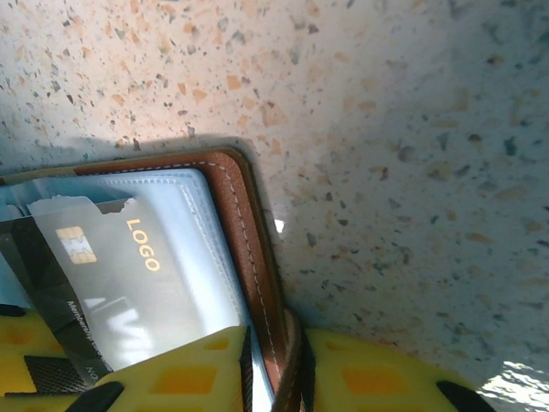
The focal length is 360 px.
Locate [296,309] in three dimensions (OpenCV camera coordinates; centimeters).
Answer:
(0.5, 2.6, 8.8)

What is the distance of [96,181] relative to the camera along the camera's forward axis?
9.1 cm

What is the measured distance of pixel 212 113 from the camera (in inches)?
2.95

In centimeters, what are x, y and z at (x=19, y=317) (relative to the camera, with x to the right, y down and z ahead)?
(-9.4, 4.1, 12.9)

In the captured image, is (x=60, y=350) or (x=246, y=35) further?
(x=60, y=350)

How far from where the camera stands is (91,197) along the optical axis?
9.4 cm

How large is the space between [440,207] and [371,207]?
0.038ft

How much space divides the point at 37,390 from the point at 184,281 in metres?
0.08

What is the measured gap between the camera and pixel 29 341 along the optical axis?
12.0cm

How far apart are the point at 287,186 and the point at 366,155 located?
0.02 m

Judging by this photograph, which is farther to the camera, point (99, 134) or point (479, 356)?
point (99, 134)

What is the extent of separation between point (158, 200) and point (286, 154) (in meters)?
0.03

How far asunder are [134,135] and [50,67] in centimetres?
3.1

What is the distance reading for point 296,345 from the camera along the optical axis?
0.08 m

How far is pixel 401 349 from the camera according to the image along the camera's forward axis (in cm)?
7.8

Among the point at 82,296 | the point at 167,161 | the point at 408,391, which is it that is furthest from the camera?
the point at 82,296

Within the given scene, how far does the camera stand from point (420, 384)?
6.2cm

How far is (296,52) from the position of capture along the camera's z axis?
0.06 metres

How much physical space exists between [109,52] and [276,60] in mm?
43

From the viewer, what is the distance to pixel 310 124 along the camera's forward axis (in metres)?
0.07

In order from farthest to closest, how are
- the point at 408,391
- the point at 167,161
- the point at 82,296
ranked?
1. the point at 82,296
2. the point at 167,161
3. the point at 408,391

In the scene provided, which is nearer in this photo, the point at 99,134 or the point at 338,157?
the point at 338,157

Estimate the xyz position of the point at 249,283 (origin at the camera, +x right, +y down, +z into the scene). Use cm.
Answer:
(-0.6, 1.8, 8.5)
